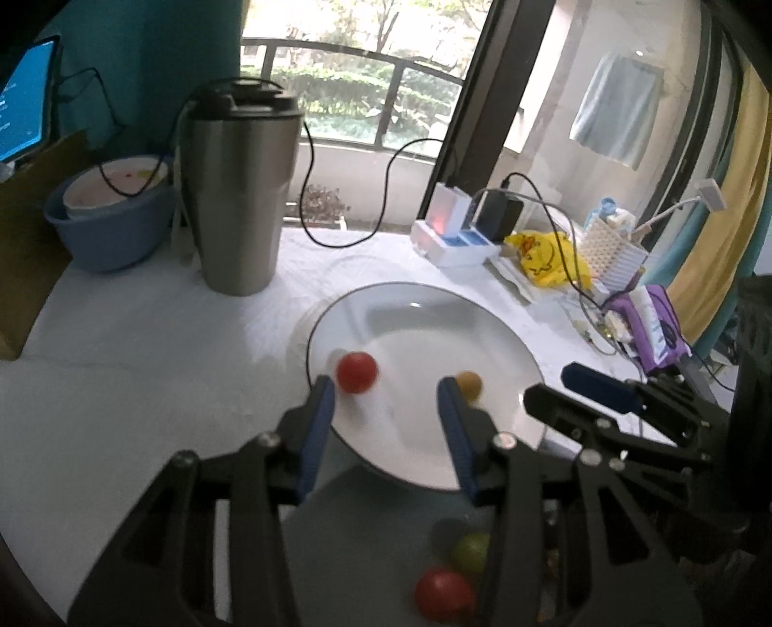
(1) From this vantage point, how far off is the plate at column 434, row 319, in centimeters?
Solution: about 25.9 cm
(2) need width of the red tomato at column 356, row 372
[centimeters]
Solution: about 2.8 cm
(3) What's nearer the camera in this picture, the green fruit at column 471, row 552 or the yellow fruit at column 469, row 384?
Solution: the green fruit
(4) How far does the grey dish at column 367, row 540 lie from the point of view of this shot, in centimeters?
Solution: about 12.6 cm
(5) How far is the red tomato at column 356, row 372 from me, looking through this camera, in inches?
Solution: about 7.0 in
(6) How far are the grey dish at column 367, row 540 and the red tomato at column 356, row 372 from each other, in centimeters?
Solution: about 10.3 cm
